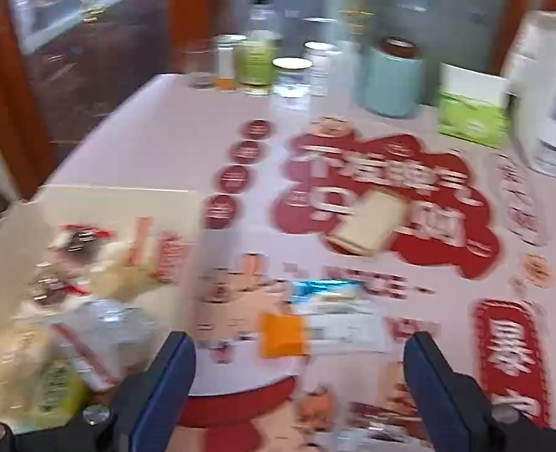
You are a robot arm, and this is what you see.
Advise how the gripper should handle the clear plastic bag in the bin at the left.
Grip gently; avoid tearing it.

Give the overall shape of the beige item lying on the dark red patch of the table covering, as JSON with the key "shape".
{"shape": "rectangular"}

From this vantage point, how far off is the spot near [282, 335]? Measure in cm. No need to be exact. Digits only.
35

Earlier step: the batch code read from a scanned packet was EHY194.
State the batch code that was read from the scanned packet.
It was EHY194.

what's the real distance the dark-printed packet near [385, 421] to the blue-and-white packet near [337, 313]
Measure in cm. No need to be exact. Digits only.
12

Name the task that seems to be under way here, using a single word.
Sorting

